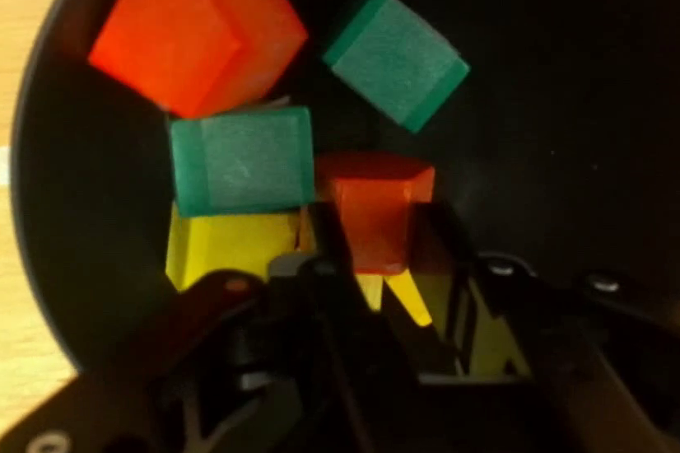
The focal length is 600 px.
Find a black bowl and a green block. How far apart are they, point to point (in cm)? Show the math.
Black bowl: at (579, 142), depth ≈ 17.7 cm
Green block: at (393, 57), depth ≈ 17.4 cm
Gap across the image ≈ 6.0 cm
Depth gap = 17.7 - 17.4 = 0.3 cm
Total distance = √(gap across the image² + depth gap²) = √(6.0² + 0.3²) = 6.0 cm
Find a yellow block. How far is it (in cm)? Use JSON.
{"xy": [221, 240], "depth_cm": 17.0}
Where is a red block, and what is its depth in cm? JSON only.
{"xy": [202, 35], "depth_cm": 13.0}
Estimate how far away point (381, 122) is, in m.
0.20
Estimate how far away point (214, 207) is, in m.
0.16
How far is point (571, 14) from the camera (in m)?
0.16
